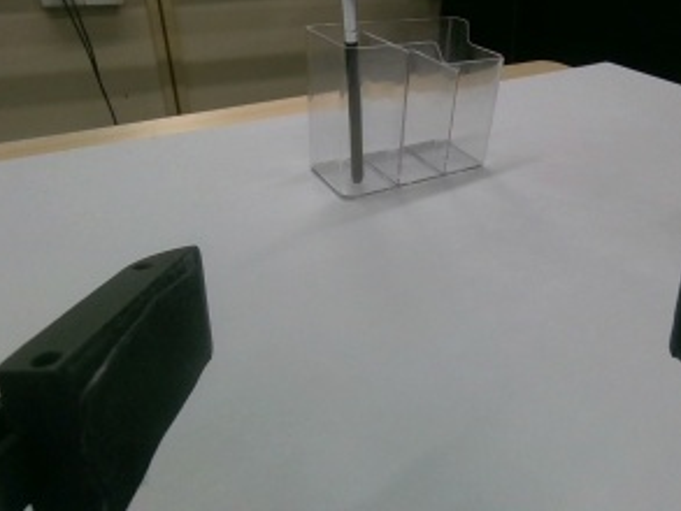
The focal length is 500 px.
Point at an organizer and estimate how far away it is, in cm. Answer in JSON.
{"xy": [428, 75], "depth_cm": 32.1}
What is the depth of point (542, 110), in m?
0.518
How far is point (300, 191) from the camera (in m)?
0.345
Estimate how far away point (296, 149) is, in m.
0.403
